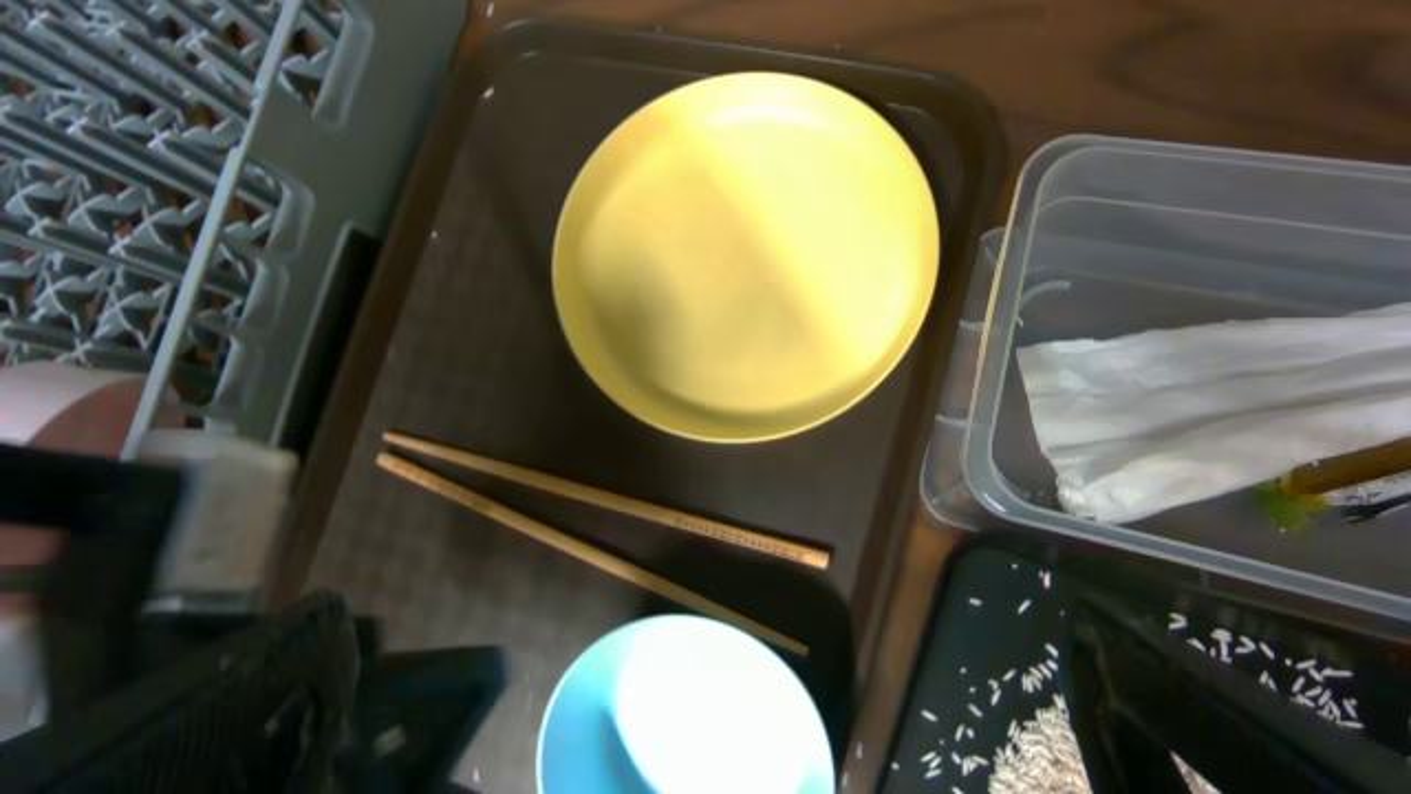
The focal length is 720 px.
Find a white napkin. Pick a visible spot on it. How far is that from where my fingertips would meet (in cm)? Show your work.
Where the fingertips would meet: at (697, 656), depth: about 9.5 cm
White napkin: at (1182, 411), depth: about 28.9 cm
Ahead = object depth - fingertip depth = 28.9 - 9.5 = 19.4 cm
Right of the fingertips: about 19.8 cm
Down from the fingertips: about -2.8 cm
Distance = sqrt(ahead^2 + right^2 + down^2) = sqrt(19.4^2 + 19.8^2 + (-2.8)^2) = 27.9 cm
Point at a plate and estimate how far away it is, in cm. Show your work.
Pixel: (746, 241)
Edge pixels: (554, 258), (938, 258)
Size in pixels = 938 - 554 = 384 px
True size: about 18.7 cm
Depth = focal length * true size / size in pixels = 720 * 18.7 / 384 = 35.1 cm
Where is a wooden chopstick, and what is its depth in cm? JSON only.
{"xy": [746, 539], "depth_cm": 33.5}
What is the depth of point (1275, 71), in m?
0.33
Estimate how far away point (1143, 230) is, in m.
0.29
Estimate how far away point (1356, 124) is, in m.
0.32
